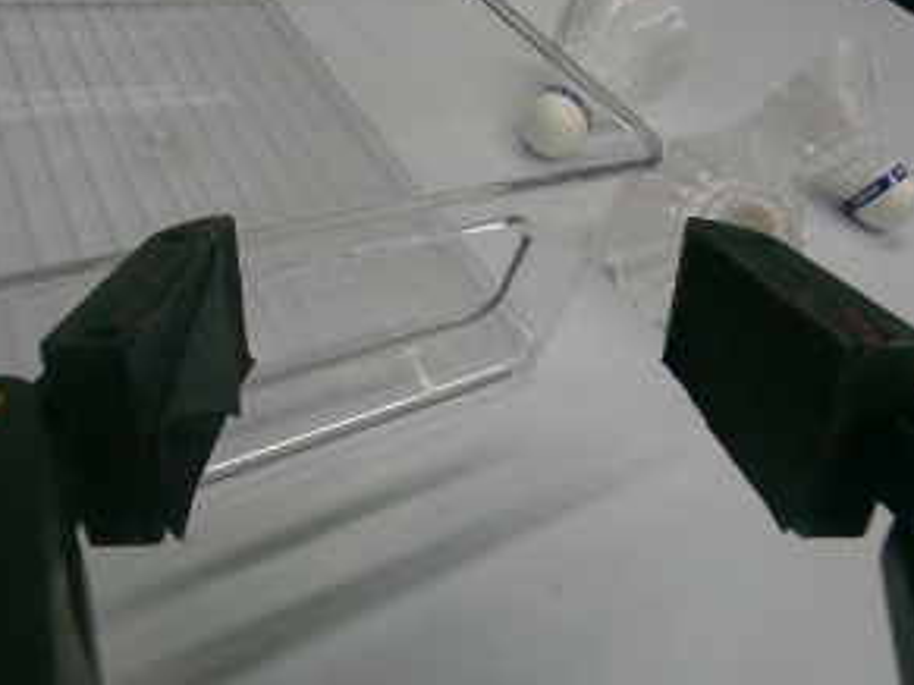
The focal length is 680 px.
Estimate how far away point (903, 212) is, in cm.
29.0
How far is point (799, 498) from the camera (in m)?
0.080
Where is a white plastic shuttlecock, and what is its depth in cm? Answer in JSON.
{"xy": [818, 117], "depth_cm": 28.8}
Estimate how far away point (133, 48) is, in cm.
26.5
